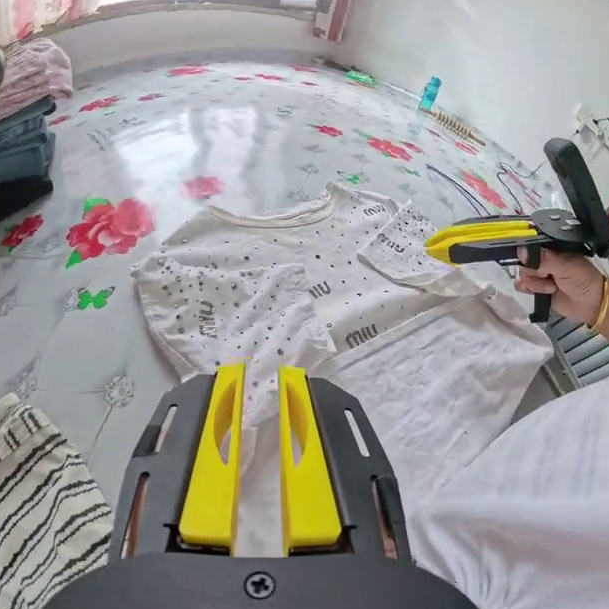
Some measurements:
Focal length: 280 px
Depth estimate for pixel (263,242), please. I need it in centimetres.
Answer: 38.1 cm.
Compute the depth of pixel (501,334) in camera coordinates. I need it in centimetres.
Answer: 41.9 cm.
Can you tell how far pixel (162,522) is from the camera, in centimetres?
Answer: 4.7 cm.
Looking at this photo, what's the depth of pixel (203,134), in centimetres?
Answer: 56.7 cm.
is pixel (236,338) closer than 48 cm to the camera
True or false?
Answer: True.
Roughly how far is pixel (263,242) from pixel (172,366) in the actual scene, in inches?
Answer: 8.1 in.
